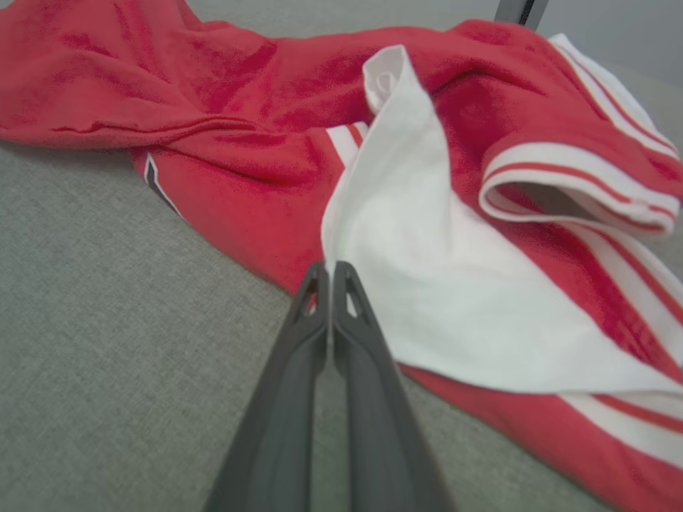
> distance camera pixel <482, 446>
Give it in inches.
4.0 inches.
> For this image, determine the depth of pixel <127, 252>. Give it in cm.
13.5 centimetres.
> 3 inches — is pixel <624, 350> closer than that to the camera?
Nope.
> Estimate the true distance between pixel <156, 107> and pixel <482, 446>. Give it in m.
0.175 metres.
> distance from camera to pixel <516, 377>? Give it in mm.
100 millimetres.
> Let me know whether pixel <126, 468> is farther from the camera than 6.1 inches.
Nope.
